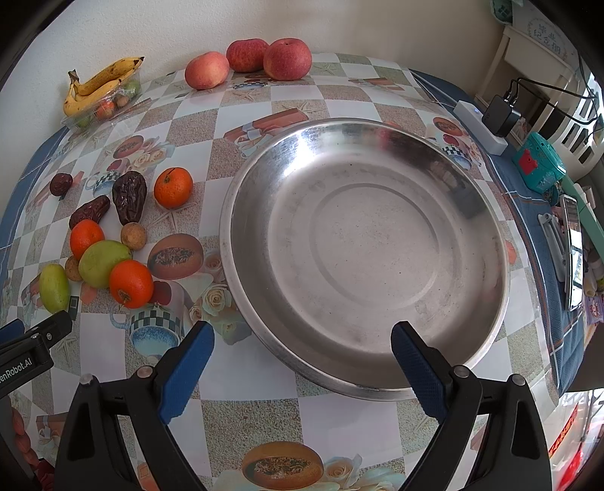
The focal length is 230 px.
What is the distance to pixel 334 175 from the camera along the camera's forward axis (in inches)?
7.90

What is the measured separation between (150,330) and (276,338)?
103 millimetres

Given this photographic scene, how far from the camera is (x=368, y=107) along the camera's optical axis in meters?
0.24

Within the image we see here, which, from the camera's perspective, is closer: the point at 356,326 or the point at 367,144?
the point at 356,326

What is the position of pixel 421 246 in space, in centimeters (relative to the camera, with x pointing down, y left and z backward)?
(-1.1, -10.2, -17.7)

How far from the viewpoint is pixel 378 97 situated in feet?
0.83

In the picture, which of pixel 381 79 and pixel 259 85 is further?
pixel 381 79

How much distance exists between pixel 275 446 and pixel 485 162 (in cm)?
39.2

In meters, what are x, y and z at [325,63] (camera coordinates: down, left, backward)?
(-0.364, -0.046, -0.315)

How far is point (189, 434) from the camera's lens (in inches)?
4.45

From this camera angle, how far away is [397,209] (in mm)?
190

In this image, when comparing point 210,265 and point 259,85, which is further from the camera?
point 259,85

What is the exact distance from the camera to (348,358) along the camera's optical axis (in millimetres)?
134

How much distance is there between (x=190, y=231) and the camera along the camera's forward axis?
0.17 metres

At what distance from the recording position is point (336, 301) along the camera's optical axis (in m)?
0.16

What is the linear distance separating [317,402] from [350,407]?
0.075ft

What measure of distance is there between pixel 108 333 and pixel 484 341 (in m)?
0.29
